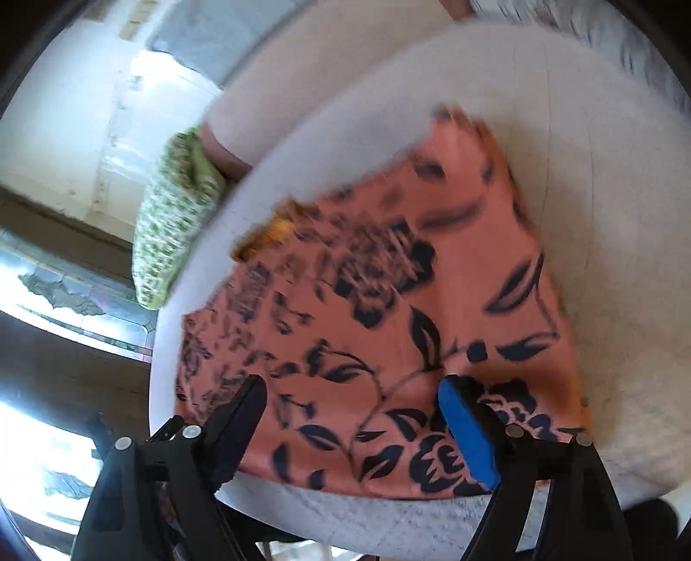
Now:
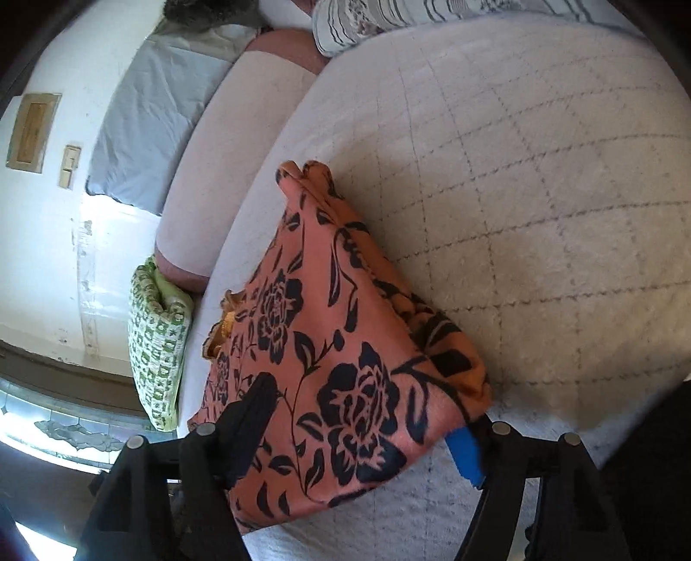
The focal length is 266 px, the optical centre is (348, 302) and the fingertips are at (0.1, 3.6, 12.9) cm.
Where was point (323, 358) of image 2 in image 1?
[449, 359]
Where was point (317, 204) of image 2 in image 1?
[511, 190]
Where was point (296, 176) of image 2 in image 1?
[469, 130]
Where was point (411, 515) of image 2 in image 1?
[446, 519]
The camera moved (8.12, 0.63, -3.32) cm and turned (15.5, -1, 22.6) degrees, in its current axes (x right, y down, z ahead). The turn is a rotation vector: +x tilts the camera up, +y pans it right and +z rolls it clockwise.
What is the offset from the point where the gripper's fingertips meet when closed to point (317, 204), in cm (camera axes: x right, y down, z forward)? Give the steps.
Match in image 1: (511, 190)
Lens distortion: too large to triangulate
Depth by eye ~ 16.4 cm
Right of the camera ~ -2.0 cm
Down from the camera ~ -6.4 cm
Offset = (right, down, depth) - fingertips = (-2.0, -6.4, 16.4) - (0.1, 3.6, 12.9) = (-2.1, -10.0, 3.5) cm
Is that point where the fingertips would close? no
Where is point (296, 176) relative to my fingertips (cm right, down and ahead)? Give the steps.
Match in image 1: (469, 130)
Lens distortion: too large to triangulate
Depth by eye ~ 18.9 cm
Right of the camera ~ -4.0 cm
Down from the camera ~ -9.9 cm
Offset = (right, down, depth) - fingertips = (-4.0, -9.9, 18.9) - (0.1, 3.6, 12.9) = (-4.1, -13.5, 6.0) cm
Is that point where the fingertips would close? no
